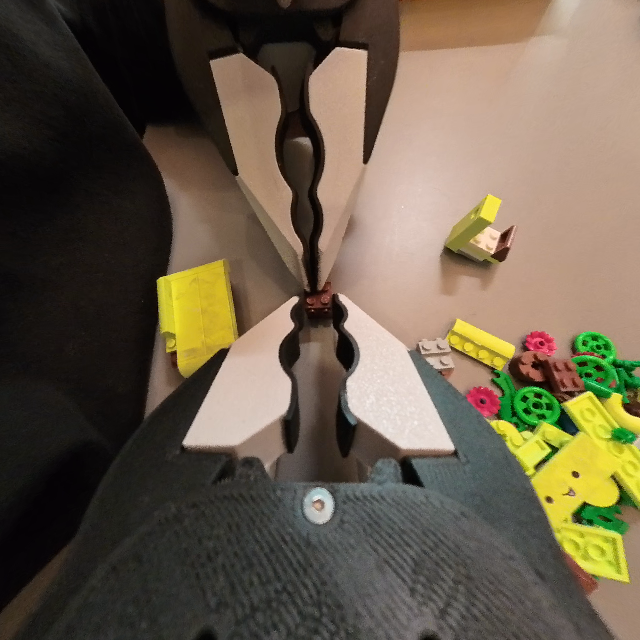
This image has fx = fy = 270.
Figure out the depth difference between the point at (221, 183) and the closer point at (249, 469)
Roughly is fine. About 6 in.
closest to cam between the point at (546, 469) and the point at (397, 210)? The point at (546, 469).
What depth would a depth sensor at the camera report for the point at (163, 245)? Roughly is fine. About 7 in.
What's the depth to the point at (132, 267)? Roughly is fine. About 7 in.
